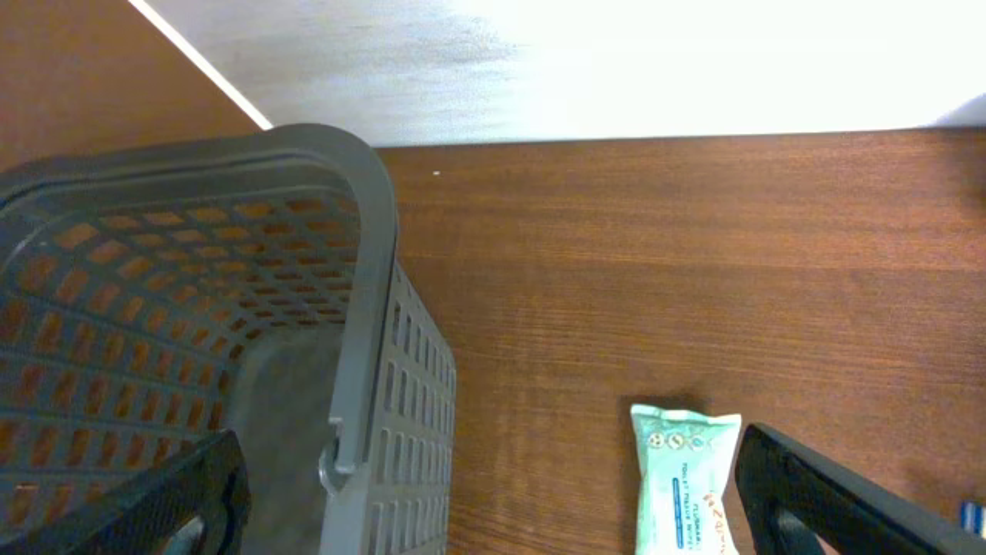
how far left-right is the green packet at (686, 440) relative to the hand
Roughly is fine. Answer: Right: 0.15 m.
What's the approach distance from the fingertips to the green packet at (686, 440)? Roughly is fine. Answer: About 0.23 m.
